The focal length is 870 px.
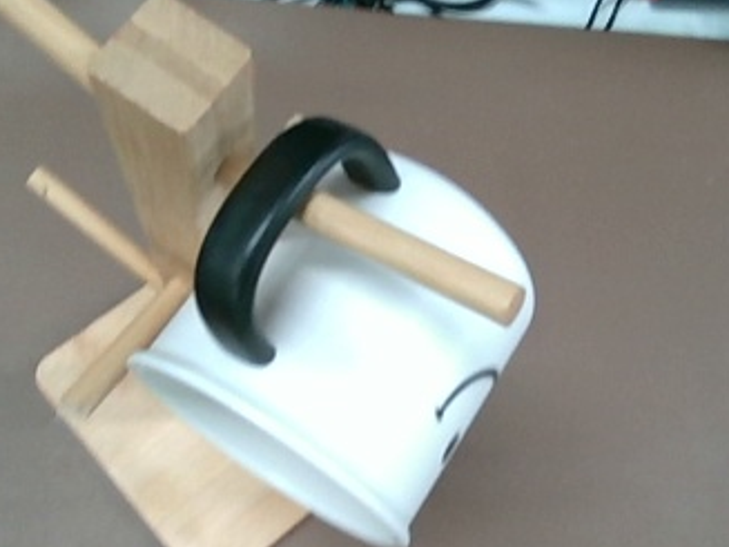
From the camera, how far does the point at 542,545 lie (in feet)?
1.62

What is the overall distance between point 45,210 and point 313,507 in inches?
12.66

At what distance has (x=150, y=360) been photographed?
0.24 meters

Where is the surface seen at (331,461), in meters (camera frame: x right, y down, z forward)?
(-0.008, 0.048, 0.221)

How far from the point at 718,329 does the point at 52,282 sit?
0.42 meters

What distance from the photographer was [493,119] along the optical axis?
588 millimetres

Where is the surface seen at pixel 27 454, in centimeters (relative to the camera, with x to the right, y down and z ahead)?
(-18.7, 10.1, 48.7)

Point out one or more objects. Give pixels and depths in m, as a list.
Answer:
- leaning post [172,90]: 0.186 m
- cup [353,369]: 0.221 m

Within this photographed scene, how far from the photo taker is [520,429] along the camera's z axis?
1.697 ft

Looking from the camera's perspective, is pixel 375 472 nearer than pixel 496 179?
Yes

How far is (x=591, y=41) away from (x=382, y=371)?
464mm

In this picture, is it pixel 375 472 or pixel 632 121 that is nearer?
pixel 375 472

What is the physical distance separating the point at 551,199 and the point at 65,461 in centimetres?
34.0

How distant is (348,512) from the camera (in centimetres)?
27.6

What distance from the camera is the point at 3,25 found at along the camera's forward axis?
1.882ft

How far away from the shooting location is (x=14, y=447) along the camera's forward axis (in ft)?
1.60

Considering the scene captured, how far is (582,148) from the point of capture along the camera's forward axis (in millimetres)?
587

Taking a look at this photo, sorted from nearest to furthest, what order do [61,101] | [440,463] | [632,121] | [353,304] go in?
1. [353,304]
2. [440,463]
3. [61,101]
4. [632,121]
